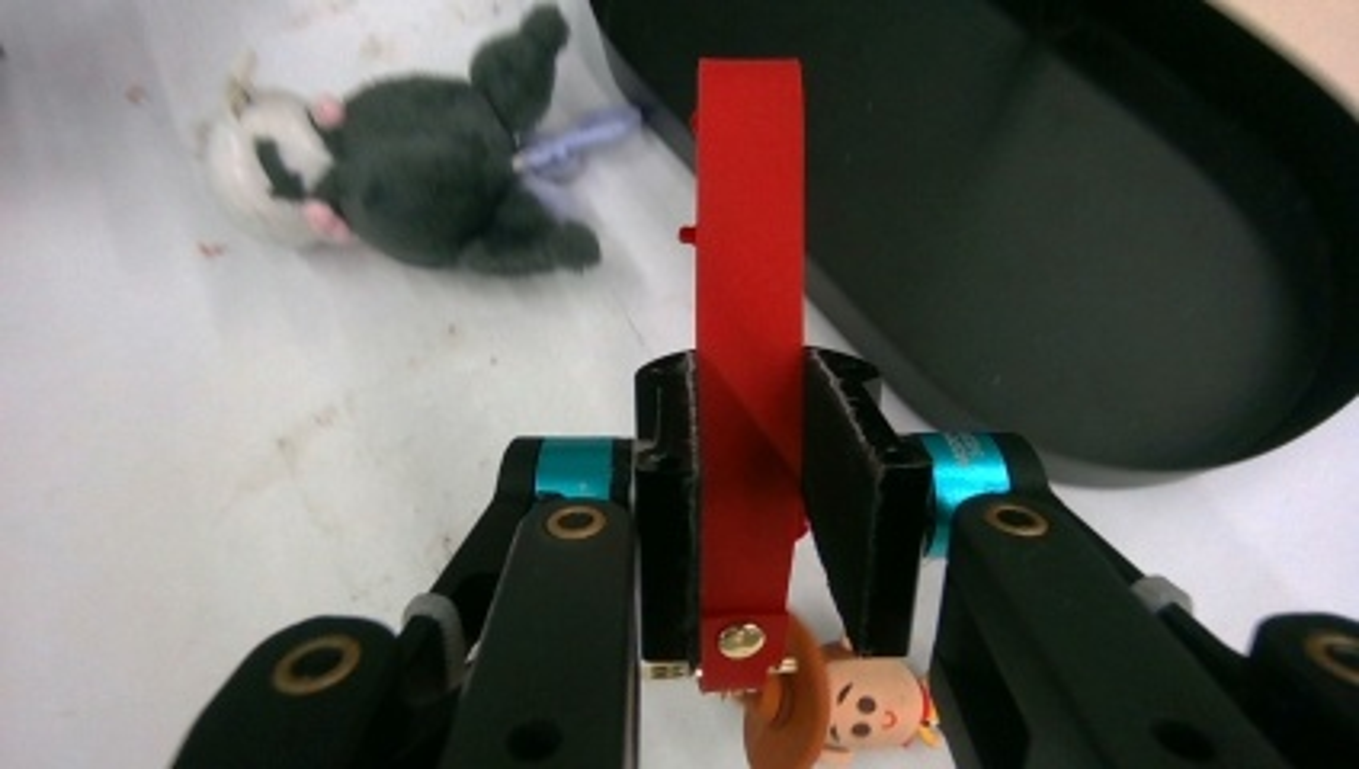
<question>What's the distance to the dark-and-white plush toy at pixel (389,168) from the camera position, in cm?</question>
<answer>21.0 cm</answer>
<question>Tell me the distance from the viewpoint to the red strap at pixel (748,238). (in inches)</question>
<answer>3.9 in</answer>
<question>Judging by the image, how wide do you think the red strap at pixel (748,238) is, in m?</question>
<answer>0.015 m</answer>
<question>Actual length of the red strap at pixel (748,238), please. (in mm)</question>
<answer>94 mm</answer>
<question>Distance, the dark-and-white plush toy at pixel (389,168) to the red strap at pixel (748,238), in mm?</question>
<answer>153 mm</answer>
